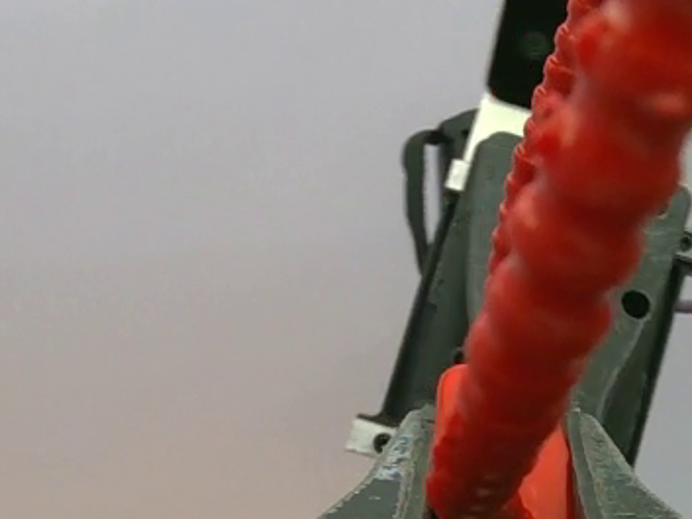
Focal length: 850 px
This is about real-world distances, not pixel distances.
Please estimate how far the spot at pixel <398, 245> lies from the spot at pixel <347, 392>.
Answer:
In the real scene, the spot at pixel <398, 245> and the spot at pixel <347, 392> are separated by 15.5 cm, point to point.
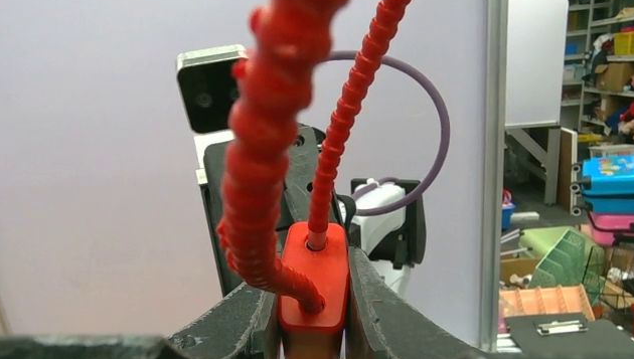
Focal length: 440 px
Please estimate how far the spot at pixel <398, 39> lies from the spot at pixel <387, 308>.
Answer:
In the real scene, the spot at pixel <398, 39> and the spot at pixel <387, 308> are separated by 70.1 cm, point to point.
